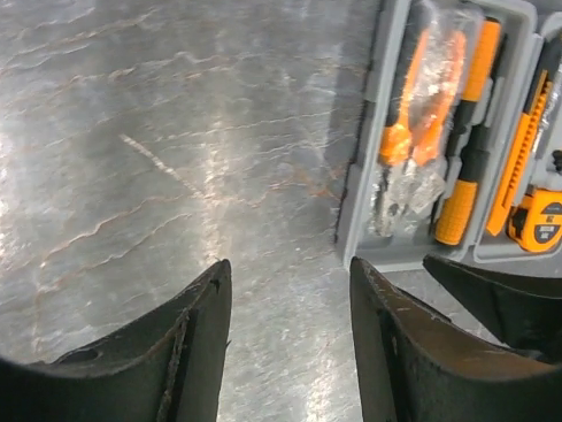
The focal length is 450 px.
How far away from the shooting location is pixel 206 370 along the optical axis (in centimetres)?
10.4

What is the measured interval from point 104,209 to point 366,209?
172 millimetres

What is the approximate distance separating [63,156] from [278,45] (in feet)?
0.447

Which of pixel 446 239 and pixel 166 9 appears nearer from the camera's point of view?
pixel 166 9

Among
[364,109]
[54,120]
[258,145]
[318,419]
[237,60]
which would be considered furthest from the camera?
[318,419]

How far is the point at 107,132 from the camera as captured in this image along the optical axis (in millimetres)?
249

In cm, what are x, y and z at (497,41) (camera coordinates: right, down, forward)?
(14.9, -11.7, 30.5)

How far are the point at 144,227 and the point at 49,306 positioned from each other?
72 millimetres

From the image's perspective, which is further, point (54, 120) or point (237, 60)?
point (237, 60)

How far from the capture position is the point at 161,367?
0.235 ft

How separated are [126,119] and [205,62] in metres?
0.054

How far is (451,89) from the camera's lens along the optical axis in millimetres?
294

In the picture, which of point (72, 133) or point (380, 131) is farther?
point (380, 131)

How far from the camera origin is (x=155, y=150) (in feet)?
0.860

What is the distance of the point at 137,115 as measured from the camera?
0.251 metres

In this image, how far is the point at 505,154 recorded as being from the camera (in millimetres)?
342

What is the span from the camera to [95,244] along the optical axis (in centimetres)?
26.8

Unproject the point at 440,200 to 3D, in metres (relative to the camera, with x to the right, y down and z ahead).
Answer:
(0.125, -0.008, 0.347)

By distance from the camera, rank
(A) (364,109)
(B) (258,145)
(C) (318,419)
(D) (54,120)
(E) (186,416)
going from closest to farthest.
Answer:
(E) (186,416), (D) (54,120), (B) (258,145), (A) (364,109), (C) (318,419)

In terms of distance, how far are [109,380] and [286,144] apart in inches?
9.86

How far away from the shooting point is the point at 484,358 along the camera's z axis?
0.071m

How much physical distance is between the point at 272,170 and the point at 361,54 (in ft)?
0.311

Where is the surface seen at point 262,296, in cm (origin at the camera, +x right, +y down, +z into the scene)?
(-1.3, 6.2, 33.0)
